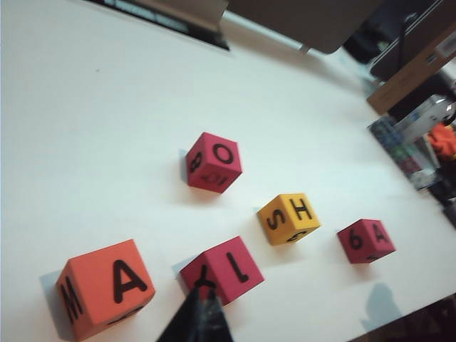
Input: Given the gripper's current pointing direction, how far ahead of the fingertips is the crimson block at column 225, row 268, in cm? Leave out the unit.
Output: 15.4
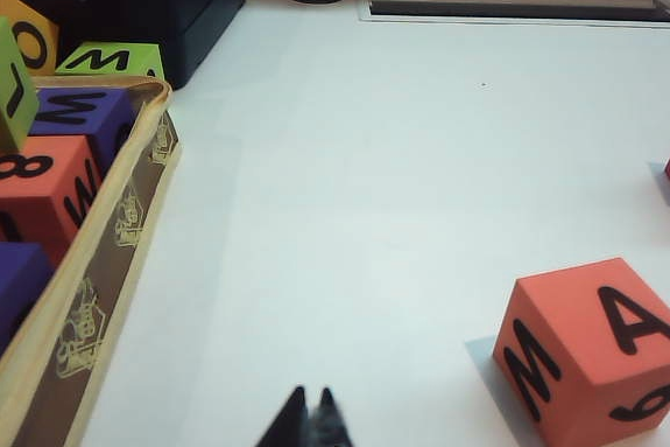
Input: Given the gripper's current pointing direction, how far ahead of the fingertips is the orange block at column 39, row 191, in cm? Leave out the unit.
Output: 14.4
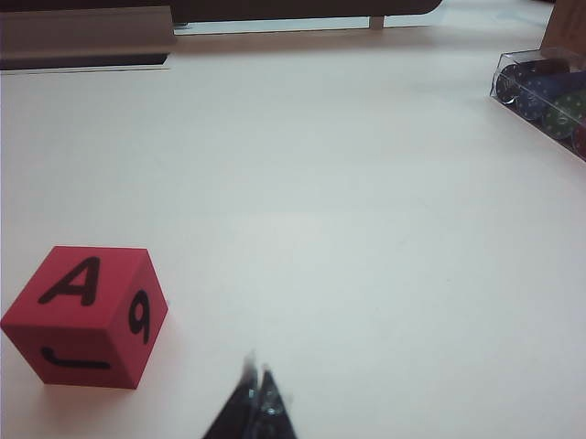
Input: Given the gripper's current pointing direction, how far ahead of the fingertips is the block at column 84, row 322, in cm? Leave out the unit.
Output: 7.0
